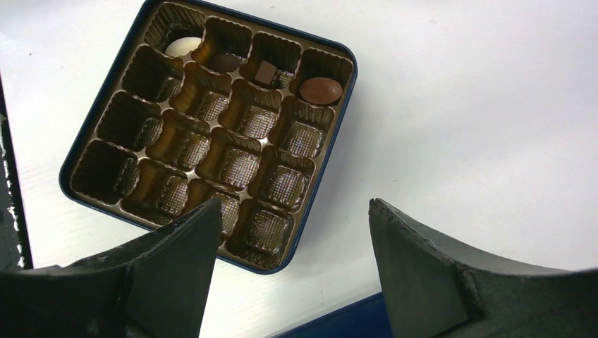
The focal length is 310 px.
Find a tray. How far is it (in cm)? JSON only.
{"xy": [200, 133], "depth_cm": 27.5}
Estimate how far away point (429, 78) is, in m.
0.289
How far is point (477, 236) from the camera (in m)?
0.262
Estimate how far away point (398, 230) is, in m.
0.106
